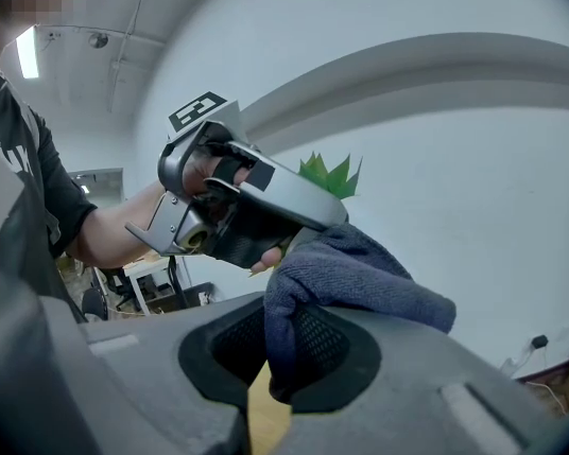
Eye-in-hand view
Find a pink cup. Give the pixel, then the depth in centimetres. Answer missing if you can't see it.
missing

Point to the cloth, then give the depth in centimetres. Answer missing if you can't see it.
(x=359, y=275), 8.7 centimetres

